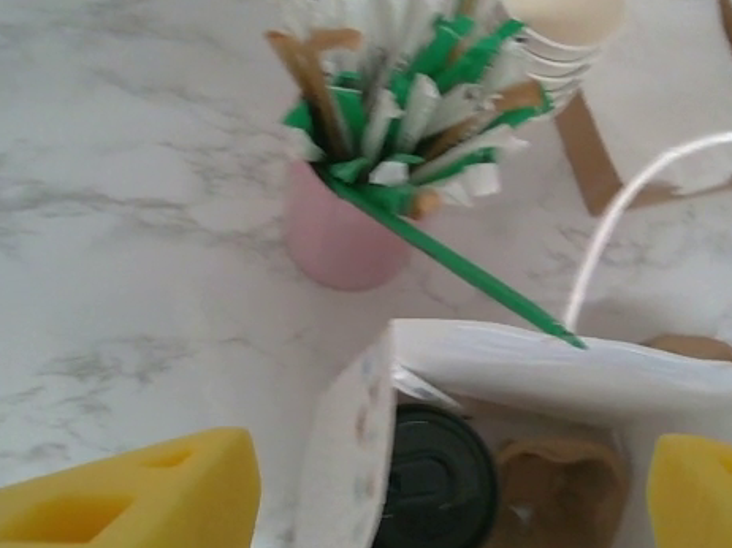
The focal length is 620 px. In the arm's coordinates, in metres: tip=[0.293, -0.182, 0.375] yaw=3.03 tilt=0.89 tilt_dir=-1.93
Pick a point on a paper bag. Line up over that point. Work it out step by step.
Paper bag: at (674, 369)
Where the gripper would land: (302, 486)
Error right in the image: about 0.125 m
Error up in the image: about 0.044 m
Image right, in the arm's axes = (cos(yaw), sin(yaw)) = (cos(3.03), sin(3.03)) = (-0.994, 0.111)
Image up, in the arm's axes = (-sin(yaw), cos(yaw)) = (-0.111, -0.994)
Move = error right * image right + error up * image up = 0.125 * (-0.994, 0.111) + 0.044 * (-0.111, -0.994) = (-0.129, -0.030) m
Target = tip + move = (0.293, -0.182) + (-0.129, -0.030) = (0.164, -0.212) m
Length of the move = sqrt((-0.129)^2 + (-0.030)^2) = 0.132 m
Lined up before the move (within 0.02 m)? 0.132 >= 0.02, so no
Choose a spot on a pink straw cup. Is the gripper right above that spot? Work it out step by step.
Pink straw cup: at (341, 217)
Where the gripper would land: (302, 486)
Error right in the image: about -0.001 m
Error up in the image: about 0.142 m
Image right, in the arm's axes = (cos(yaw), sin(yaw)) = (cos(3.03), sin(3.03)) = (-0.994, 0.111)
Image up, in the arm's axes = (-sin(yaw), cos(yaw)) = (-0.111, -0.994)
Move = error right * image right + error up * image up = -0.001 * (-0.994, 0.111) + 0.142 * (-0.111, -0.994) = (-0.015, -0.141) m
Target = tip + move = (0.293, -0.182) + (-0.015, -0.141) = (0.278, -0.323) m
Length of the move = sqrt((-0.015)^2 + (-0.141)^2) = 0.142 m
Lined up (within 0.02 m)? 0.142 >= 0.02, so no
